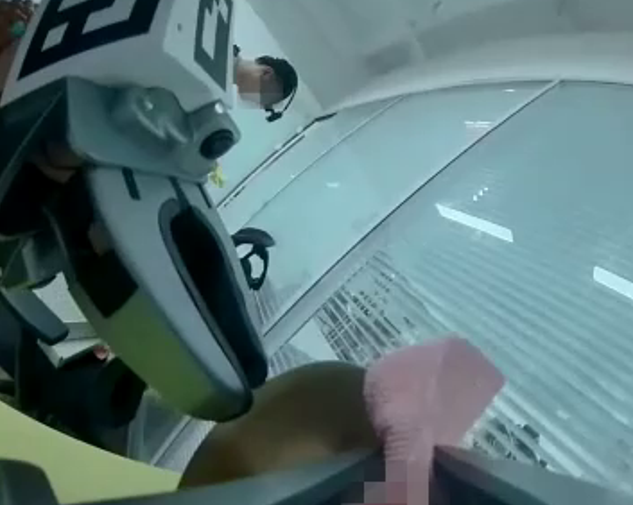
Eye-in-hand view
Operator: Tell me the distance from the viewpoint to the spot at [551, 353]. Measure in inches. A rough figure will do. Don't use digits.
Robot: Ten inches.
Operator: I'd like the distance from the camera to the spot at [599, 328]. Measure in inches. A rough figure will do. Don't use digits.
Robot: Nine inches.
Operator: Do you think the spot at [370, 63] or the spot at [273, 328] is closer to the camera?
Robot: The spot at [273, 328].
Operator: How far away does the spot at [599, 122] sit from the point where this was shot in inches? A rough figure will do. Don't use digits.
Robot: Eighteen inches.
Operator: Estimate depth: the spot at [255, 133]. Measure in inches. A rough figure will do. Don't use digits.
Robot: One hundred thirty-two inches.
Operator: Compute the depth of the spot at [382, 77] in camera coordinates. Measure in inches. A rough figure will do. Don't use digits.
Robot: One hundred eleven inches.
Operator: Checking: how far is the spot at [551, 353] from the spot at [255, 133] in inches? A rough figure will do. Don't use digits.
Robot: One hundred forty-three inches.
